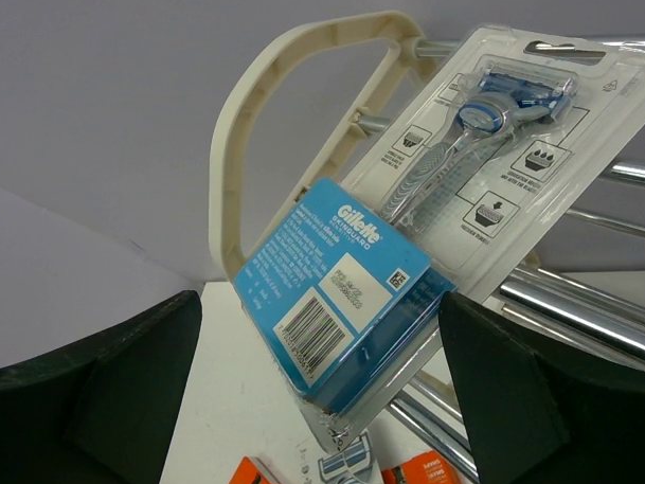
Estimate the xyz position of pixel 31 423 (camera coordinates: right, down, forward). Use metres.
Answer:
(-0.045, 0.028, 0.064)

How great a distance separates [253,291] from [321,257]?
3.8 centimetres

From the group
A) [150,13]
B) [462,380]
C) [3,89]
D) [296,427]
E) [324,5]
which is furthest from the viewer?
[296,427]

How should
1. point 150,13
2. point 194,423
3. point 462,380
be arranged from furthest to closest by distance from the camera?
point 194,423 > point 150,13 > point 462,380

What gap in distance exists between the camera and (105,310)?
739 millimetres

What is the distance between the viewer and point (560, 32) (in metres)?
0.237

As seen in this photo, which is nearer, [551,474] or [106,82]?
[551,474]

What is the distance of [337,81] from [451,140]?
151 mm

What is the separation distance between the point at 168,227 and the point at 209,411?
0.316m

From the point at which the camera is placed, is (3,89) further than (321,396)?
Yes

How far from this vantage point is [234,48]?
30.3 cm

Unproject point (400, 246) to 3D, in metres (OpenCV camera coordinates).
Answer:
(0.029, 0.002, 0.157)

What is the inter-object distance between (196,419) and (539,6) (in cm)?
72.6

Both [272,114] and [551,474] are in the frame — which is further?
[272,114]

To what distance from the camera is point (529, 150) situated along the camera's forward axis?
167mm

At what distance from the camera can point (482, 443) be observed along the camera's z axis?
0.351 ft

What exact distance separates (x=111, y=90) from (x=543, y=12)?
34.7 cm

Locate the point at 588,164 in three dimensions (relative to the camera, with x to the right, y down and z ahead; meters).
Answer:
(0.096, -0.028, 0.150)

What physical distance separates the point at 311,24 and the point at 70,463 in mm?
210

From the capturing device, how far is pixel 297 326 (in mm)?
167

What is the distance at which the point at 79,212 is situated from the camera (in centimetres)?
66.8

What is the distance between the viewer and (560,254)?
449 millimetres

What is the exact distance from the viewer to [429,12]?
0.245 m
